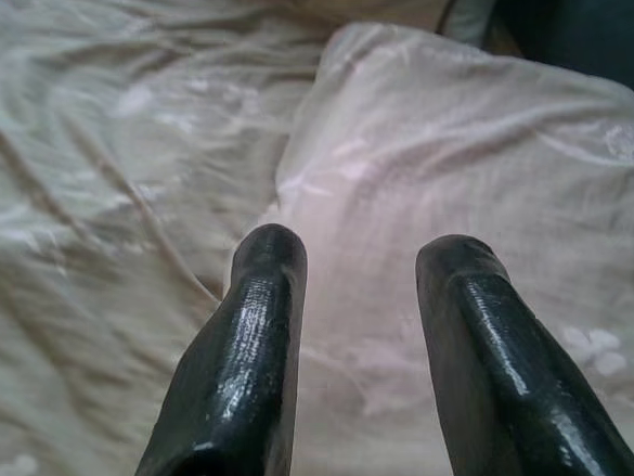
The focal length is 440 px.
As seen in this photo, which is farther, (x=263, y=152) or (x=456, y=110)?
(x=263, y=152)

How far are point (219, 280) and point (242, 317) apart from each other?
335mm

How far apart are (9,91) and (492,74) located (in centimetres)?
52.3

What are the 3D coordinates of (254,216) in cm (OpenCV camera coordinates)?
(-6.4, -2.2, 44.6)

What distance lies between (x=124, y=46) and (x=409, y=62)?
35.9 cm

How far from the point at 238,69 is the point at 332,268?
0.385 m

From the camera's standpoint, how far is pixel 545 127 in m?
0.423

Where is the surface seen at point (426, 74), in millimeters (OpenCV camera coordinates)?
(117, -174, 457)

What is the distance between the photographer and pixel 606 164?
0.405 meters

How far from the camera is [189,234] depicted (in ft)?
1.343

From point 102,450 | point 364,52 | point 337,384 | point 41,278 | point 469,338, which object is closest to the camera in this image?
point 469,338

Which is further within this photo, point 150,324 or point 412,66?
point 412,66

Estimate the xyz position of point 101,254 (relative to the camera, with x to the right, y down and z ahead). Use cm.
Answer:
(-18.4, 1.4, 37.6)

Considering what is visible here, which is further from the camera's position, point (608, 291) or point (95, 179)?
point (95, 179)

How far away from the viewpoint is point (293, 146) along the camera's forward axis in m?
0.474

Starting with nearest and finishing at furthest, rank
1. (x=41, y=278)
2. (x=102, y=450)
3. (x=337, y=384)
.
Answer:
(x=337, y=384), (x=102, y=450), (x=41, y=278)

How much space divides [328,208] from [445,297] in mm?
259

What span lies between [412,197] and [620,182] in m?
0.209

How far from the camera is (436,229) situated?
0.333 metres

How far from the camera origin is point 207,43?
1.946 ft

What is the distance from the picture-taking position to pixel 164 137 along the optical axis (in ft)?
1.576

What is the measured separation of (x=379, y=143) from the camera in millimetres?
387

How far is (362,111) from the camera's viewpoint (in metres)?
0.413
